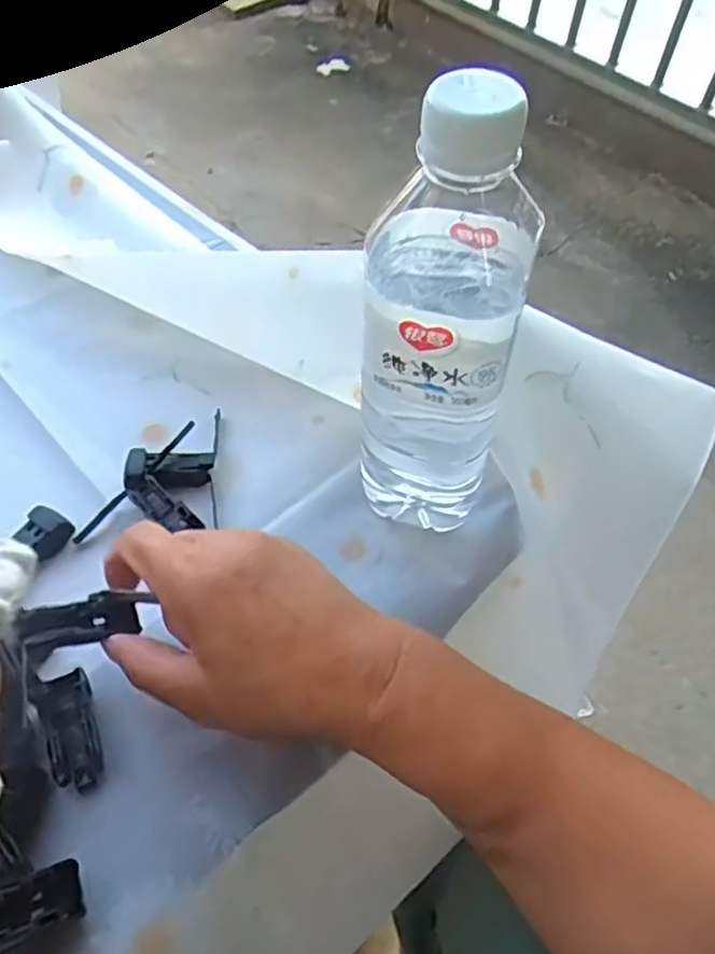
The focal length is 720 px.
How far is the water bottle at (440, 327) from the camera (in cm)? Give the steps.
Endpoints: (495, 70), (383, 517)
True size ~ 19.6 cm
Size in the image = sqrt((495 - 383)**2 + (517 - 70)**2) = 461 px
Distance = focal length * true size / size in the image = 720 * 19.6 / 461 = 30.6 cm
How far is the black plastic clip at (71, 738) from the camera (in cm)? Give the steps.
Endpoints: (57, 677), (82, 793)
True size ~ 5.0 cm
Size in the image = sqrt((82 - 57)**2 + (793 - 677)**2) = 119 px
Distance = focal length * true size / size in the image = 720 * 5.0 / 119 = 30.3 cm
